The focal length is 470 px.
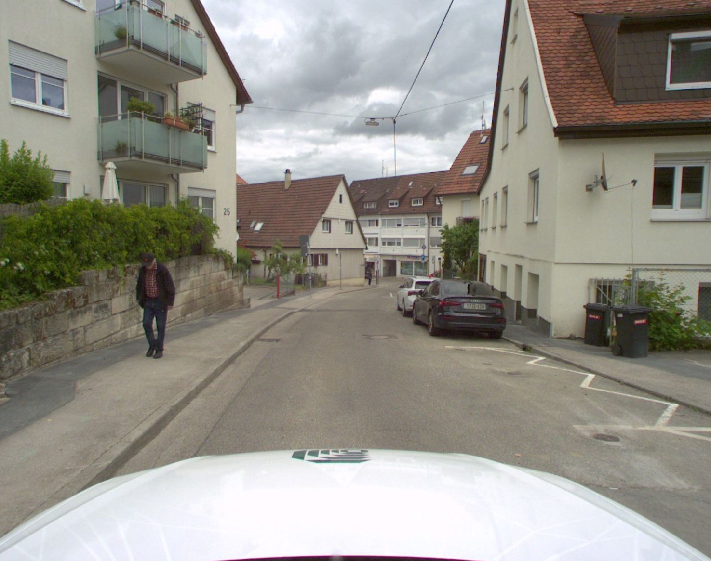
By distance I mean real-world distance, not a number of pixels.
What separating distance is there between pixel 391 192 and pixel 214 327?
60.6m

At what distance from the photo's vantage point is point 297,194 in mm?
44091

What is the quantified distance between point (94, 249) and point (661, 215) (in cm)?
1192

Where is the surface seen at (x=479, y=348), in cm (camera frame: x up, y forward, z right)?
(-141, 1009, 257)

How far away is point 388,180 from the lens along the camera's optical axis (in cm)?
7297

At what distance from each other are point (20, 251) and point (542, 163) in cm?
1170

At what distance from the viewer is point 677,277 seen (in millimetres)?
11016

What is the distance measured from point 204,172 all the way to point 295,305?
7.63 metres

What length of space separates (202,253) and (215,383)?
27.0 feet

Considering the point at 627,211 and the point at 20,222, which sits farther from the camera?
the point at 627,211

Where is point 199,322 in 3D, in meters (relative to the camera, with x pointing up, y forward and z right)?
(-1.14, 12.51, -4.30)

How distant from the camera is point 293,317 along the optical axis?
16476mm

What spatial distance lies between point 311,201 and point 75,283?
35.8 meters

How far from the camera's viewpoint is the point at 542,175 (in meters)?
12.5

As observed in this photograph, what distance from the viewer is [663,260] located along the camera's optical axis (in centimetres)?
1099

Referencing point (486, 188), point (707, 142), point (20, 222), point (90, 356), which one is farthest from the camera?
point (486, 188)

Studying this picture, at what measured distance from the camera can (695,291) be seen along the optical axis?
1101 centimetres

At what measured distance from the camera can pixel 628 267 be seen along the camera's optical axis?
11118mm

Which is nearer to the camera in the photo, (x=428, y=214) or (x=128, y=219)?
(x=128, y=219)

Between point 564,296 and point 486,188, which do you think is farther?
point 486,188

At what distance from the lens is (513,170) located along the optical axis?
1616 centimetres

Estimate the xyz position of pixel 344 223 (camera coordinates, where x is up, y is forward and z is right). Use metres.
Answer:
(5.33, 43.66, -1.17)

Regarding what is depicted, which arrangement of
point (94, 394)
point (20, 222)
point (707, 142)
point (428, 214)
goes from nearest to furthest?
point (94, 394) → point (20, 222) → point (707, 142) → point (428, 214)
